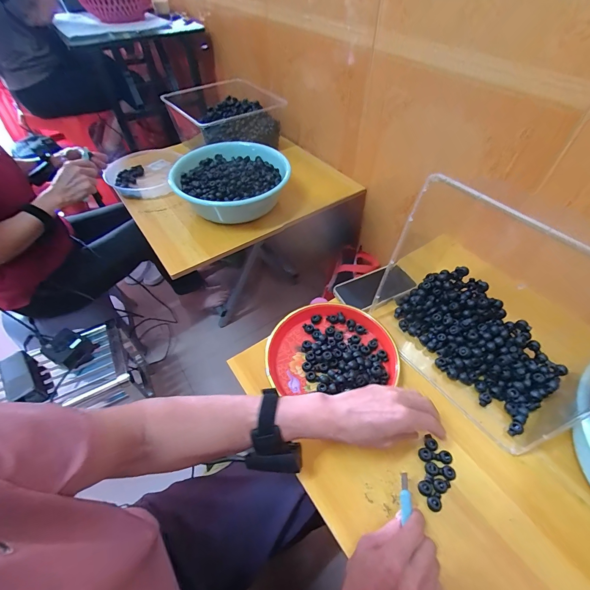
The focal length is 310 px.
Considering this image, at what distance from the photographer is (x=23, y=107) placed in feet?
4.230

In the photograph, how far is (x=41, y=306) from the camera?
78.9cm

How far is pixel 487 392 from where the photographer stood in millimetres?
495

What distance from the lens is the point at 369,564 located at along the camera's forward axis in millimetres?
337

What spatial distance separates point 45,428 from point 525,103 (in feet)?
2.502

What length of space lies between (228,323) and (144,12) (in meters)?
1.216

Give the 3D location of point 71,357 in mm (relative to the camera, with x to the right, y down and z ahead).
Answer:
(-512, 144, 714)

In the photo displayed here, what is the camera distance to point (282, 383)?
0.522m

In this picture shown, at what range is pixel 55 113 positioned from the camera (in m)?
1.246

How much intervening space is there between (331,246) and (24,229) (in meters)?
0.864

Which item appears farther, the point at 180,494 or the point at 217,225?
the point at 217,225

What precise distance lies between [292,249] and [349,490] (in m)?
0.884

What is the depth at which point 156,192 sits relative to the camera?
85.6 centimetres

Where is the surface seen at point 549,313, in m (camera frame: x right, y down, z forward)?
(0.503, 0.037, 0.617)

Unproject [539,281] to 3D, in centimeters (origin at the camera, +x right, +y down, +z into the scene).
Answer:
(49.0, -2.7, 62.4)

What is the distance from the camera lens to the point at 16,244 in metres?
0.628

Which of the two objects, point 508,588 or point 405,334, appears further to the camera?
point 405,334

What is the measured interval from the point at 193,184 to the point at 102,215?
314mm

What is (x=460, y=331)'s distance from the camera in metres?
0.535

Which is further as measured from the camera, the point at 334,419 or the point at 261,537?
the point at 261,537

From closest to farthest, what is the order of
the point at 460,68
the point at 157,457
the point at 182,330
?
the point at 157,457, the point at 460,68, the point at 182,330

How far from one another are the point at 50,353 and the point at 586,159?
1099mm

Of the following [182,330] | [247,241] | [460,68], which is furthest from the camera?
[182,330]
